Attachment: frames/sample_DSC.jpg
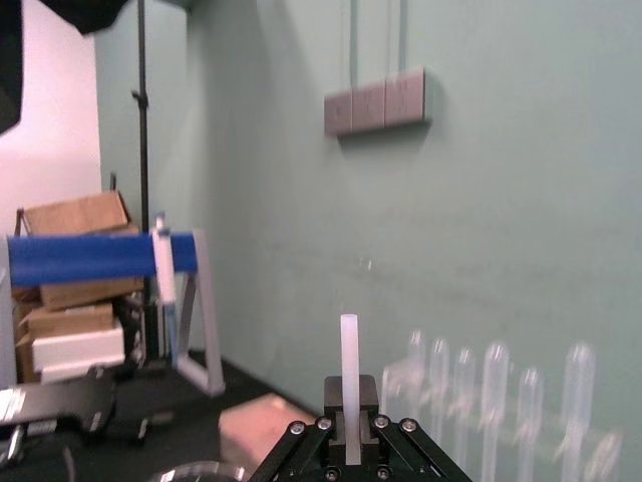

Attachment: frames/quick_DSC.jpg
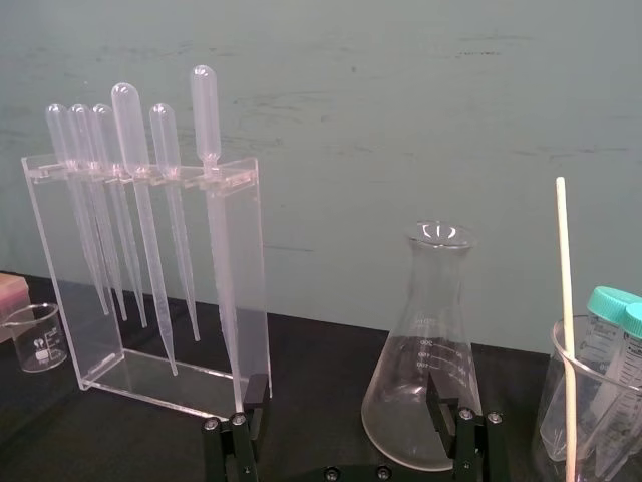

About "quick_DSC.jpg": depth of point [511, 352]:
37 centimeters.
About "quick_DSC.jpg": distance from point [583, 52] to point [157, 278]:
55 centimeters.
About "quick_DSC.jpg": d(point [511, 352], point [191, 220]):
58 centimeters.
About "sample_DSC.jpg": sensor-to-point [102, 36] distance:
218 centimeters.
